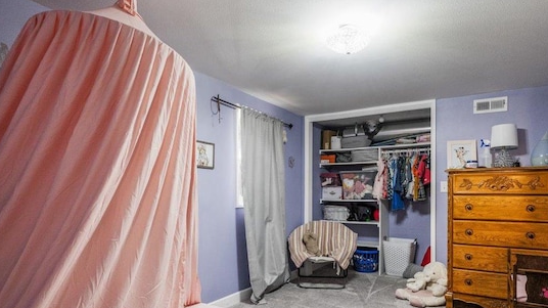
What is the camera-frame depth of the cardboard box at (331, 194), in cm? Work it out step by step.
Edges: (321, 193), (342, 193)
True span parallel to the image plane: about 33.0 cm
Apparent span = 342 - 321 = 21 px
Focal length: about 310 px
Depth = focal length * true span / apparent span = 310 * 33.0 / 21 = 487.1 cm
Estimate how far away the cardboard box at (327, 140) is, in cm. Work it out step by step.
Edges: (329, 129), (329, 149)
True span parallel to the image plane: about 31.7 cm
Apparent span = 149 - 129 = 20 px
Depth = focal length * true span / apparent span = 310 * 31.7 / 20 = 491.4 cm
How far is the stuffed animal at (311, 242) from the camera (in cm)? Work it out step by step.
Edges: (308, 231), (314, 256)
True span parallel to the image plane: about 33.0 cm
Apparent span = sqrt((314 - 308)^2 + (256 - 231)^2) = 26 px
Depth = focal length * true span / apparent span = 310 * 33.0 / 26 = 393.5 cm
